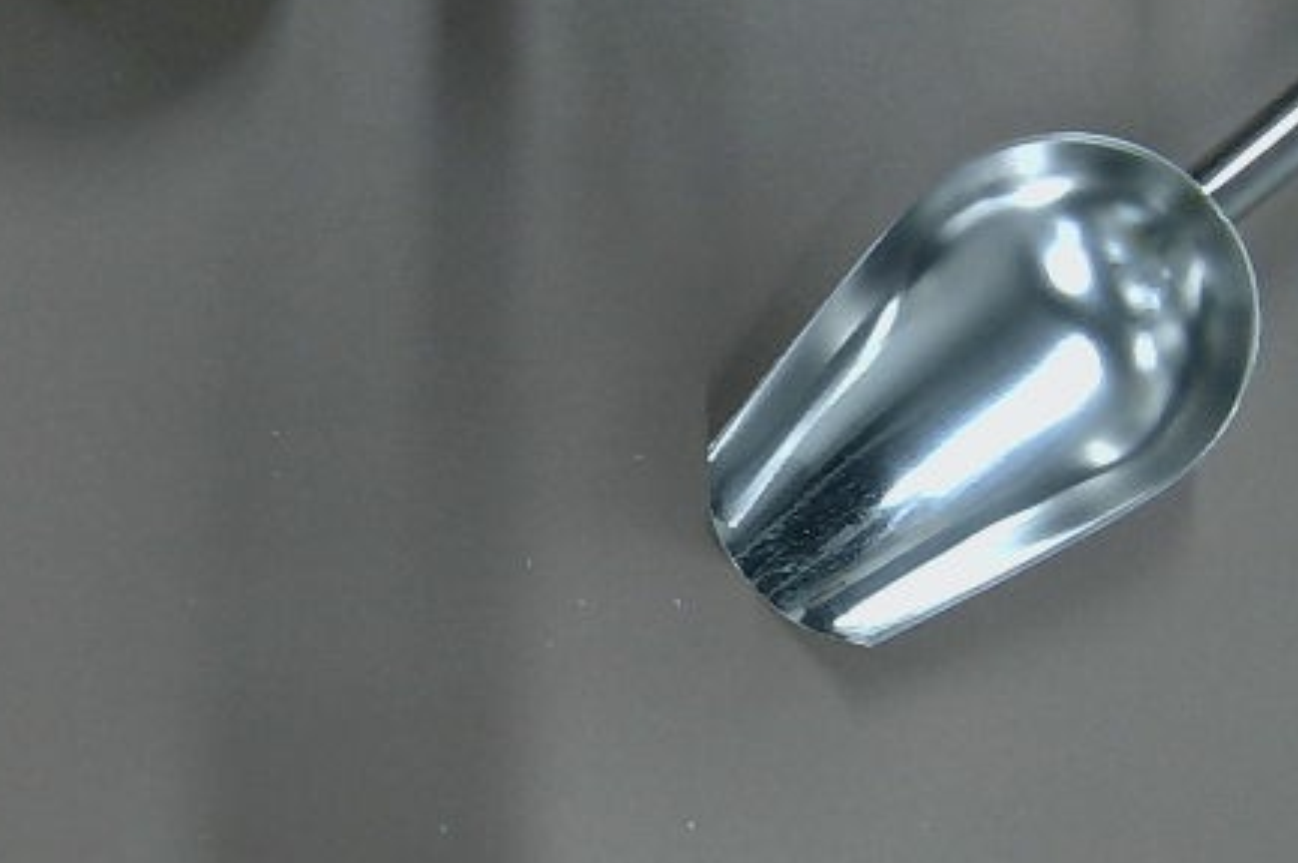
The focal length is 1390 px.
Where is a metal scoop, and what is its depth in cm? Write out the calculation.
Pixel: (1032, 358)
Endpoints: (1022, 141), (1249, 367)
Apparent size = √((1249 − 1022)² + (367 − 141)²) = 320 px
Physical size ≈ 8.0 cm
Depth = focal length × physical size ÷ apparent size = 1390 × 8.0 ÷ 320 = 34.8 cm
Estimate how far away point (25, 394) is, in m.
0.407
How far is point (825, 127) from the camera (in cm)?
39.4
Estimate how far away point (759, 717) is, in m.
0.393
